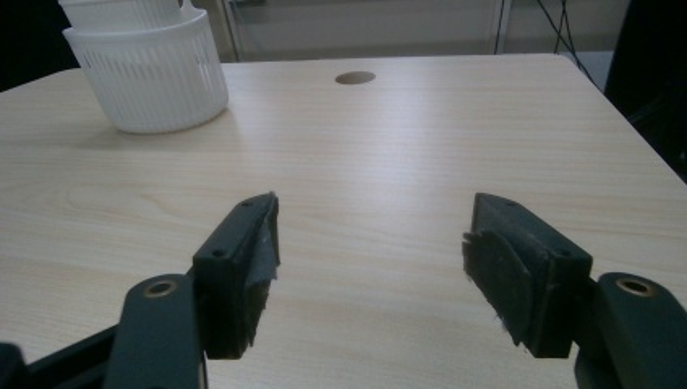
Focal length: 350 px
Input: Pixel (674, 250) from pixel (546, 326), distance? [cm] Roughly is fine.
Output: 16
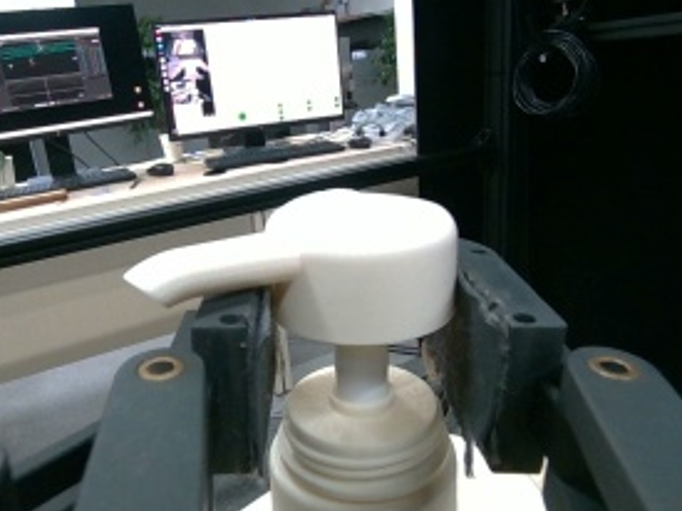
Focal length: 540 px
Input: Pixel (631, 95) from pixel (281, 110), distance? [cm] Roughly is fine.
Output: 108
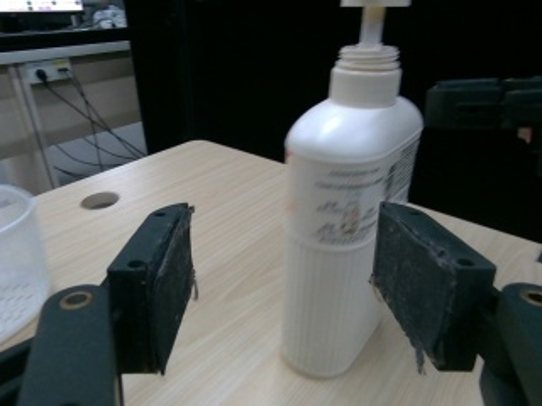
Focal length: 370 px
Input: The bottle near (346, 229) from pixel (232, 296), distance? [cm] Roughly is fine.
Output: 17
